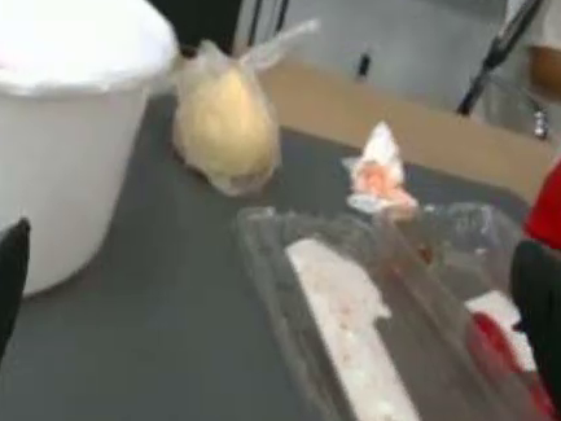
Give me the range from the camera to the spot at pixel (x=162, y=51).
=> Looks like 0.321 meters.
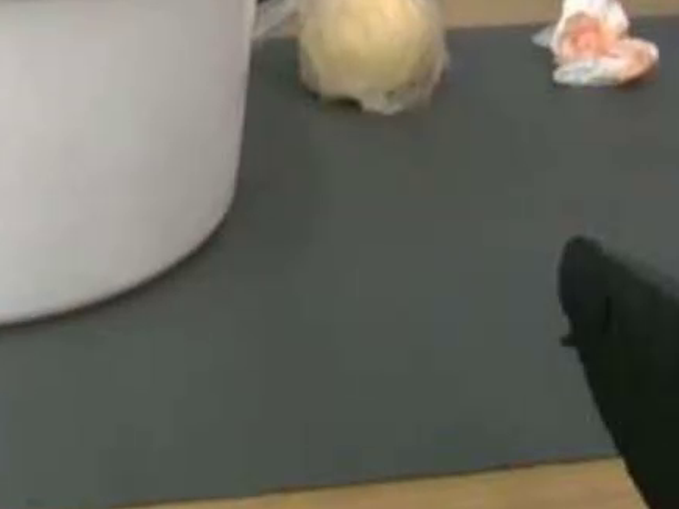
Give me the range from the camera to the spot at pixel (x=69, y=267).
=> Looks like 0.227 meters.
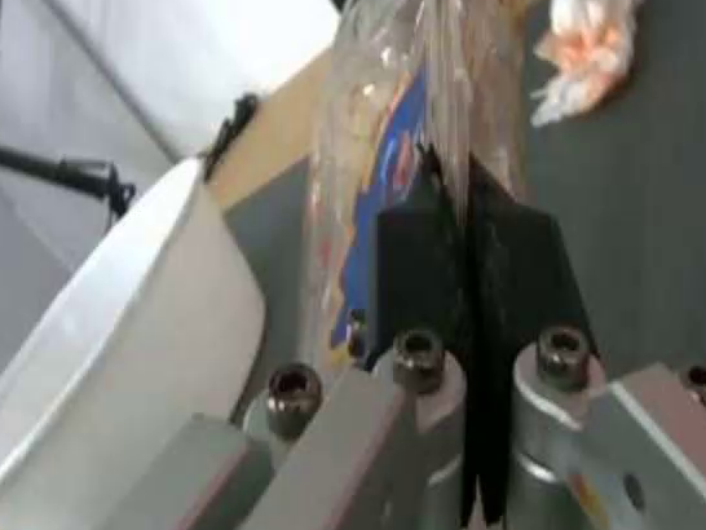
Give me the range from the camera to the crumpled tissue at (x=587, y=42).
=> Looks like 0.321 meters.
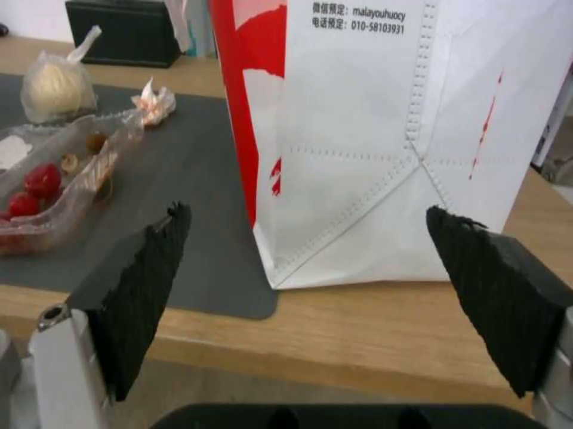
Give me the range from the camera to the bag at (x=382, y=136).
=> Looks like 0.204 meters.
